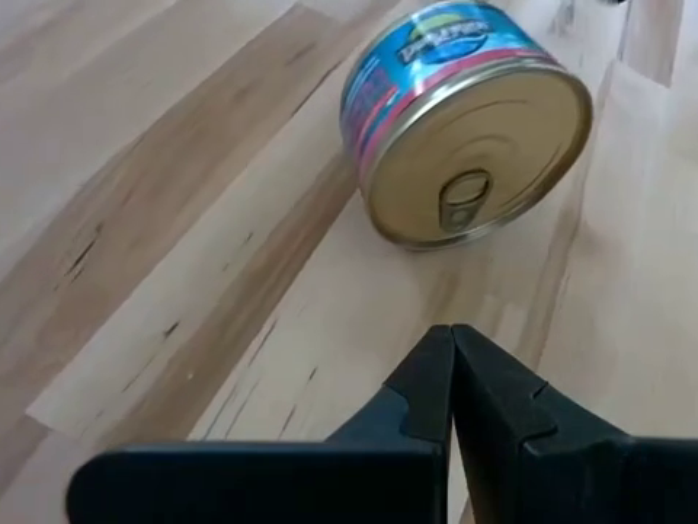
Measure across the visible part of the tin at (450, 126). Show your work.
Real span: about 7.2 cm
Edge pixels: (368, 209), (534, 42)
Span in pixels = sqrt((534 - 368)^2 + (209 - 42)^2) = 235 px
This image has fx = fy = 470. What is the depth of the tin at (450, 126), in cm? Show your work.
Depth = focal length * real span / span in pixels = 470 * 7.2 / 235 = 14.4 cm
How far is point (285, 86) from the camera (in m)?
0.227
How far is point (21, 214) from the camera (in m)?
0.167
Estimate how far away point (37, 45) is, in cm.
20.4
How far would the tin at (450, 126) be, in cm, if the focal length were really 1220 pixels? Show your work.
Depth = focal length * real span / span in pixels = 1220 * 7.2 / 235 = 37.4 cm
